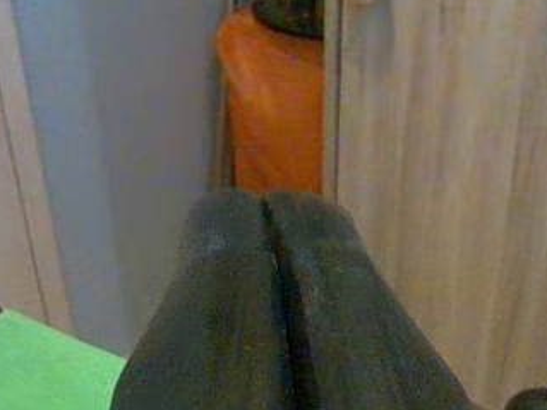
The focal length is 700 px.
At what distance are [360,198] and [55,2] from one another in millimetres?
460

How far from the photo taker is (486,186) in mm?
783

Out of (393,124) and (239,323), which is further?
(393,124)

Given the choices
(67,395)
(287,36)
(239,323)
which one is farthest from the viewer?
(287,36)

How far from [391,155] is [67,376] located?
47.2 centimetres

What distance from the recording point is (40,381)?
51.5cm

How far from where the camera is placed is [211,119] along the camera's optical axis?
45.54 inches

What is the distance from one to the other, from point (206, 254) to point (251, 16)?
0.97 m

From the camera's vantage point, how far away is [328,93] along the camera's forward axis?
85.7cm

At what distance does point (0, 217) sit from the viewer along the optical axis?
35.54 inches

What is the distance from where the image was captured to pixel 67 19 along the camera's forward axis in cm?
88.5

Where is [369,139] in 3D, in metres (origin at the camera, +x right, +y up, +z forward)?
(0.113, 0.078, 0.849)

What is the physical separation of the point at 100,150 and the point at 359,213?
379 millimetres

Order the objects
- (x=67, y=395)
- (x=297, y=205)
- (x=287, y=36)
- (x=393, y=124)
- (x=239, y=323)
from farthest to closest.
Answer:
(x=287, y=36), (x=393, y=124), (x=67, y=395), (x=297, y=205), (x=239, y=323)

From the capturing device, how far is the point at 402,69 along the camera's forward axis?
2.585 ft

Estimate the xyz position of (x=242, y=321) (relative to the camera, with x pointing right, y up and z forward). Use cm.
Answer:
(-0.3, -1.1, 6.7)

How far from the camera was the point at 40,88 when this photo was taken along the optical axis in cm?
88.6

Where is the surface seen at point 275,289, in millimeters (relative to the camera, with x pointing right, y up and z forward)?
(0, -9, 74)

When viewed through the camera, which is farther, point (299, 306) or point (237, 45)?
point (237, 45)

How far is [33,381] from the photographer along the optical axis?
0.52m

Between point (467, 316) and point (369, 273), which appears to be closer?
point (369, 273)

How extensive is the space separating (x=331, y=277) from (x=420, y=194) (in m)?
0.78

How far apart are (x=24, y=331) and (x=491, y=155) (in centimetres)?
50.2
